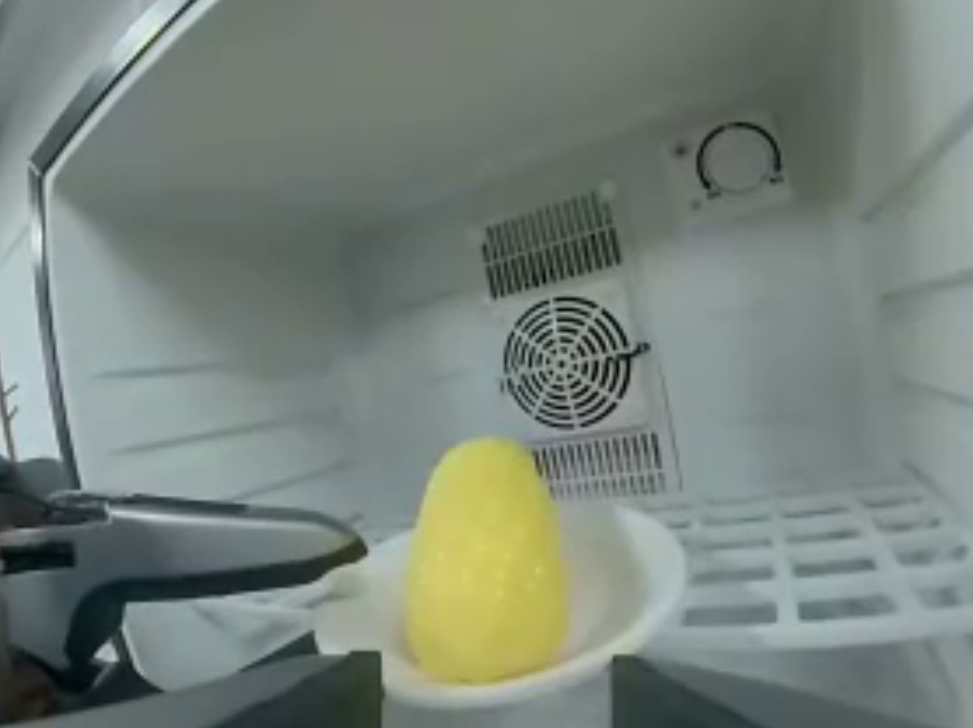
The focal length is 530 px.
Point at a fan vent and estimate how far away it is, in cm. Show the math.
Position in the image: (568, 358)
Endpoints: (520, 315), (614, 409)
Span in pixels = √((614 - 520)² + (409 - 315)²) = 133 px
Actual span ≈ 8.4 cm
Distance = focal length · actual span / span in pixels = 530 · 8.4 / 133 = 33.5 cm
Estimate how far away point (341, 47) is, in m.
0.19
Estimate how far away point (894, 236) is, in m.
0.19
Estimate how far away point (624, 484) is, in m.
0.32
